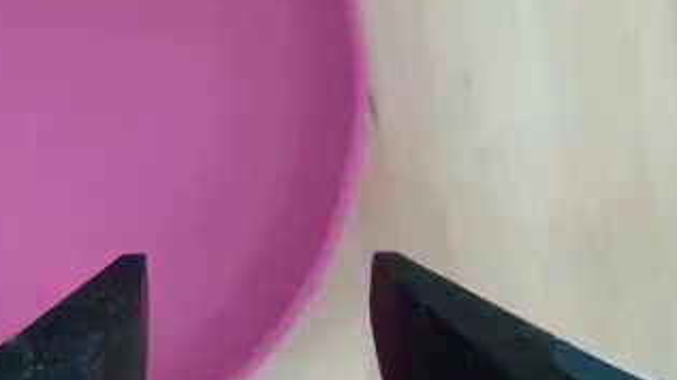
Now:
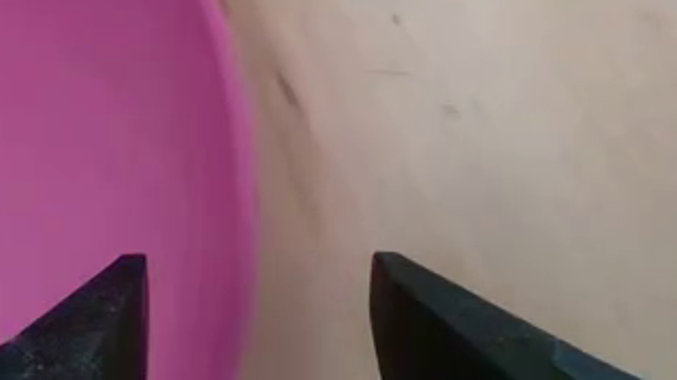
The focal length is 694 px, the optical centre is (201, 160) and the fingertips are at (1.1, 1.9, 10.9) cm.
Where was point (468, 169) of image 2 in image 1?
[483, 205]
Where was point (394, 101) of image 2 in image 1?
[446, 140]
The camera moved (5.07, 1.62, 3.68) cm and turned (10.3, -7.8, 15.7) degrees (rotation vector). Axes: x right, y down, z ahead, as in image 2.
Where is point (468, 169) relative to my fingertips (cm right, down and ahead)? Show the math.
Same point in image 1: (483, 205)
Lens distortion: small
With the camera's turn undone = (483, 205) rotated by (-10.3, 7.8, -15.7) degrees = (626, 239)
Disparity in x = 626 - 468 = 158 px
Pixels from centre = 626 - 201 = 425 px
Depth = (focal length · move right - pixels from centre · move ahead) / disparity = (694 · 5.07 - 425 · 3.68) / 158 = (3518.58 - 1564) / 158 = 1954.58 / 158 = 12.4 cm
Right of the camera = (x - centre x) · depth / focal length = (468 - 201) · 12.4 / 694 = 4.8 cm
Down from the camera = (y - centre y) · depth / focal length = (169 - 160) · 12.4 / 694 = 0.2 cm
From the fingertips = (right, down, depth) - fingertips = (4.8, 0.2, 12.4) - (1.1, 1.9, 10.9) = (3.7, -1.7, 1.5) cm
If I closed now, would that point be between the fingertips? no
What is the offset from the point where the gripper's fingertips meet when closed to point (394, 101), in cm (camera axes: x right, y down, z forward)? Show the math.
Same point in image 1: (446, 140)
Lens distortion: small
With the camera's turn undone = (446, 140) rotated by (-10.3, 7.8, -15.7) degrees = (560, 183)
Disparity in x = 560 - 394 = 166 px
Pixels from centre = 560 - 201 = 359 px
Depth = (focal length · move right - pixels from centre · move ahead) / disparity = (694 · 5.07 - 359 · 3.68) / 166 = (3518.58 - 1321.12) / 166 = 2197.46 / 166 = 13.2 cm
Right of the camera = (x - centre x) · depth / focal length = (394 - 201) · 13.2 / 694 = 3.7 cm
Down from the camera = (y - centre y) · depth / focal length = (101 - 160) · 13.2 / 694 = -1.1 cm
From the fingertips = (right, down, depth) - fingertips = (3.7, -1.1, 13.2) - (1.1, 1.9, 10.9) = (2.6, -3.0, 2.3) cm
If I closed now, would that point be between the fingertips? no
